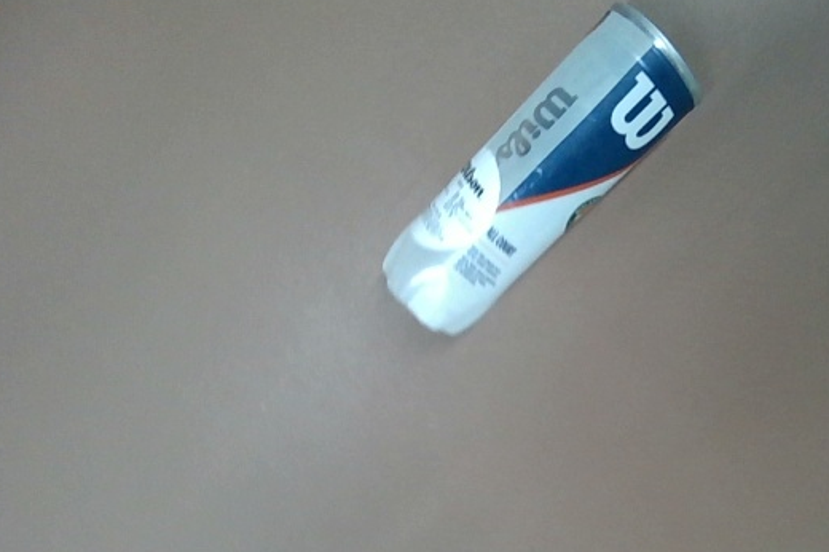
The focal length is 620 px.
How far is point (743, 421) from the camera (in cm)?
46.0
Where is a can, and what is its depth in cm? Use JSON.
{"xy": [622, 90], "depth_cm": 33.3}
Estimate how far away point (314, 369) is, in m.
0.479
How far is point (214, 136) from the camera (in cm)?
43.2
